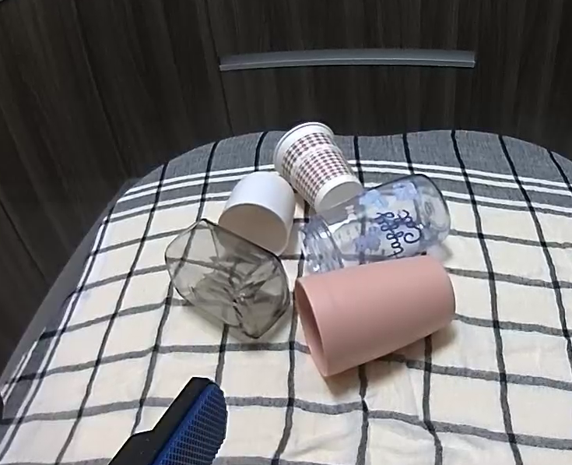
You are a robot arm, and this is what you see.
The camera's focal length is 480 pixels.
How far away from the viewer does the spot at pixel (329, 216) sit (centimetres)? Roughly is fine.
approximately 41 cm

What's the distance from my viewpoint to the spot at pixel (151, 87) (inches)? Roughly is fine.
approximately 48 in

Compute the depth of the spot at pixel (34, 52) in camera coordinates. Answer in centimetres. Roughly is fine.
approximately 100 cm

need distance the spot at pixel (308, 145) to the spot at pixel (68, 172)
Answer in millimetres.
approximately 927 mm

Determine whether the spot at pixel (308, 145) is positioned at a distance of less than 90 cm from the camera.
yes

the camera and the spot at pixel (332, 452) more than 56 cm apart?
no

